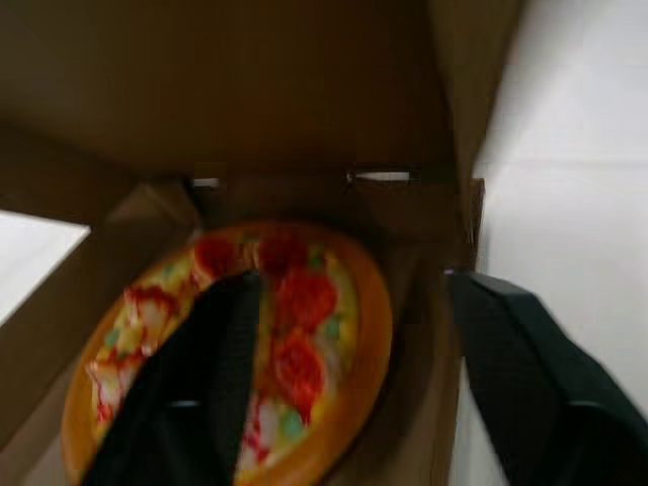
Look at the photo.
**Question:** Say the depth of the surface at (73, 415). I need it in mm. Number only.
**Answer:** 200

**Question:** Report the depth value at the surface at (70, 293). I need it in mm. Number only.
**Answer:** 257

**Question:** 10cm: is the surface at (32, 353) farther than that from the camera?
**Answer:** yes

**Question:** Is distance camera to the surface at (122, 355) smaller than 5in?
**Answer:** no

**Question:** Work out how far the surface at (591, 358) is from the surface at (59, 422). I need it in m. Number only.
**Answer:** 0.268

